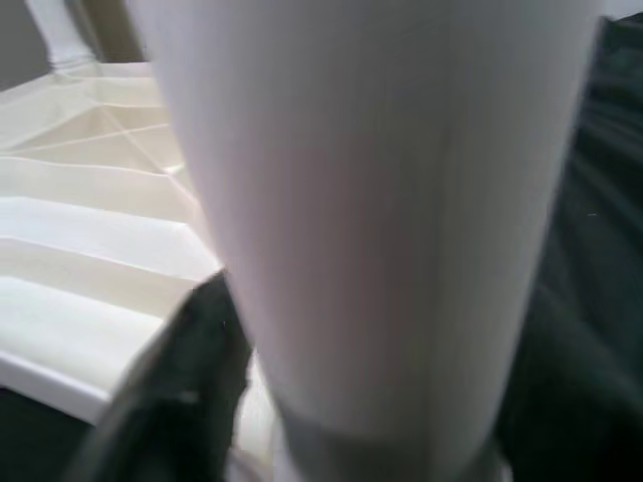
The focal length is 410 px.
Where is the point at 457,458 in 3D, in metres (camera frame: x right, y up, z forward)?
(0.021, -0.035, 0.063)

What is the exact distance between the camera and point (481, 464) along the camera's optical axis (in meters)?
0.066

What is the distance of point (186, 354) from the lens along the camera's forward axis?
64 millimetres

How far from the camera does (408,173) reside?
0.046 meters

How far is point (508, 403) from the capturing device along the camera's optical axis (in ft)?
0.201

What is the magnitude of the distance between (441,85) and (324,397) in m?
0.044

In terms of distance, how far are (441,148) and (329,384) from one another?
0.115ft

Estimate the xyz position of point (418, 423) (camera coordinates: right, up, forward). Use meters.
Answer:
(0.014, -0.027, 0.058)

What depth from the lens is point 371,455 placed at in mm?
61

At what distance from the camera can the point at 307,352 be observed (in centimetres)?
5.6

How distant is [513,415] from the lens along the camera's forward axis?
6.1 centimetres

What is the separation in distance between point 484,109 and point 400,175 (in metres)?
0.012

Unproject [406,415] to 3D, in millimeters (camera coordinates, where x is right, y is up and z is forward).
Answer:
(12, -25, 57)

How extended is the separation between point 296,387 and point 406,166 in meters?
0.036

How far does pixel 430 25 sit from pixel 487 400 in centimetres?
5.1

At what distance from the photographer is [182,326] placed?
6.6 centimetres

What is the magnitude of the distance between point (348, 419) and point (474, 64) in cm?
4.9

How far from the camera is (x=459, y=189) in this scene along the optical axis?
0.048 meters
